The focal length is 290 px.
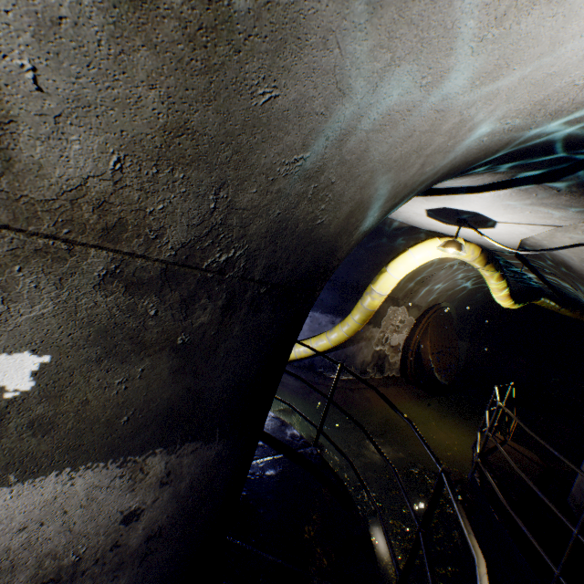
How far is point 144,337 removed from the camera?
1.14m

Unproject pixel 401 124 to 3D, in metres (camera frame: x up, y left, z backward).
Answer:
(0.67, -0.44, -1.16)

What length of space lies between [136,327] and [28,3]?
88 centimetres

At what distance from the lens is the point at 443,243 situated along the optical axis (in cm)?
449

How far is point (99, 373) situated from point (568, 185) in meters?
3.76

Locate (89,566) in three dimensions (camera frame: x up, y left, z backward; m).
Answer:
(-1.25, 0.92, -1.33)

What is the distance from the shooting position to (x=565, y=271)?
4961 mm

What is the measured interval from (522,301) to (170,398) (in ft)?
32.1

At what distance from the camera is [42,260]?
85cm

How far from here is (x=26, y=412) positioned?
0.98m

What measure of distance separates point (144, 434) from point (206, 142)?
123 centimetres

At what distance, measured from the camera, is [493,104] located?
1.29 m

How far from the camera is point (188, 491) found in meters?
1.61

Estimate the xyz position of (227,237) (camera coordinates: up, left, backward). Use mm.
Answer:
(212, 252, -1142)

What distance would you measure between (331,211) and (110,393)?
1.21 m

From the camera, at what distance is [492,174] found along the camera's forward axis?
2895 mm

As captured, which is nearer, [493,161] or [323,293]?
[493,161]

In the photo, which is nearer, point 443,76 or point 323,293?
point 443,76

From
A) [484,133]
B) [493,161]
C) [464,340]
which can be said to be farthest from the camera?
[464,340]

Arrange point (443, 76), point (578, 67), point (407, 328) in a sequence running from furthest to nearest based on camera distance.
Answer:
point (407, 328) > point (578, 67) > point (443, 76)

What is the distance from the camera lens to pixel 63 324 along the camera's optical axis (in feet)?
3.13

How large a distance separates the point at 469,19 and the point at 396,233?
5786 millimetres

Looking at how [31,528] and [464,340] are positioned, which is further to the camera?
[464,340]
